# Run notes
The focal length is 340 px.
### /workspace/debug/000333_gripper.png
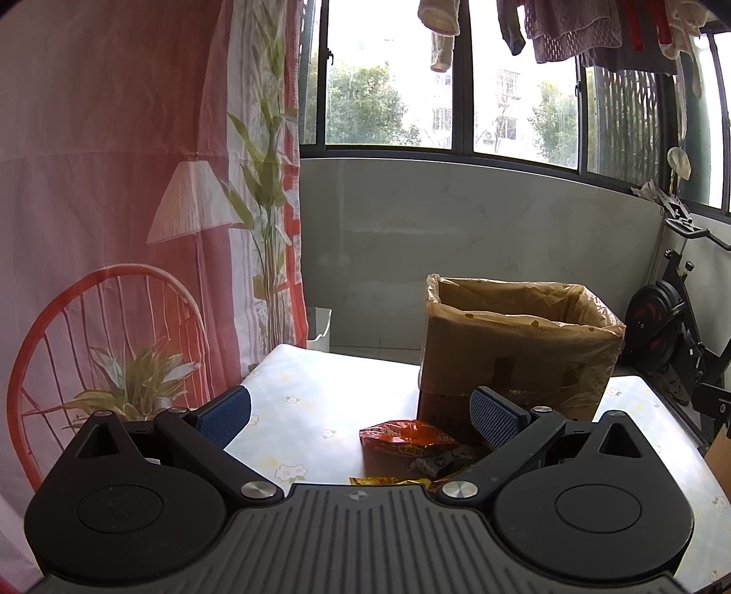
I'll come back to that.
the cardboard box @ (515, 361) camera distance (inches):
16.9
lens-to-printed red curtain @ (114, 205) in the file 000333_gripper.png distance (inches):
13.0
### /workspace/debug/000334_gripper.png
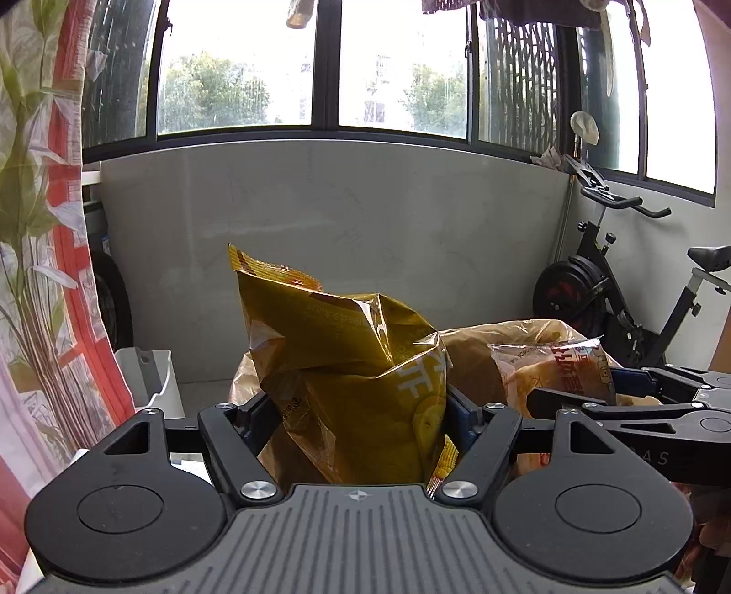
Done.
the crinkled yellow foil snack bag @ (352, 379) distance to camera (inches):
4.2
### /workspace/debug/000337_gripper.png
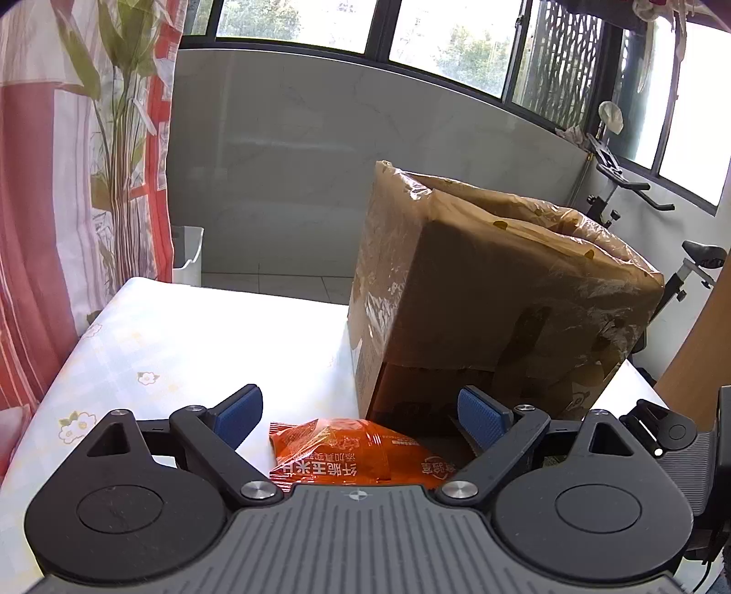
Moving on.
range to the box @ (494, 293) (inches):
9.1
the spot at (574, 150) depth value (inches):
60.5
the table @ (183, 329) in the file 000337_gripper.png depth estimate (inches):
15.2
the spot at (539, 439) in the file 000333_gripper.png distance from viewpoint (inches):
3.1
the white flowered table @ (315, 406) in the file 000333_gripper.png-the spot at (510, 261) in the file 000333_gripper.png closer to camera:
white flowered table @ (315, 406) in the file 000333_gripper.png
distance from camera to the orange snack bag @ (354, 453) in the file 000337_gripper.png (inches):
8.0
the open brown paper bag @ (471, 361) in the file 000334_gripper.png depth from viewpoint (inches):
12.1
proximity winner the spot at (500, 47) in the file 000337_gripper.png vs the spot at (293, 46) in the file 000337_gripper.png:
spot at (293, 46) in the file 000337_gripper.png
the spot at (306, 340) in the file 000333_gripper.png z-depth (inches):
42.3
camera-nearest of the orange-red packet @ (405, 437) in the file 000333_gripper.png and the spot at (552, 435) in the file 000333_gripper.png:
spot at (552, 435) in the file 000333_gripper.png
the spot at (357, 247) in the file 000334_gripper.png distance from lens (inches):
54.7
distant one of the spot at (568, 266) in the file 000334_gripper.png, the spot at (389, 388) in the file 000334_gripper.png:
spot at (568, 266) in the file 000334_gripper.png
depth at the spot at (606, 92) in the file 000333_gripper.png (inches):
53.6
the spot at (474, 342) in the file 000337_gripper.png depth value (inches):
10.1
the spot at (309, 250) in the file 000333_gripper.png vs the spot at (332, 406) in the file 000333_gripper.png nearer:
spot at (332, 406) in the file 000333_gripper.png
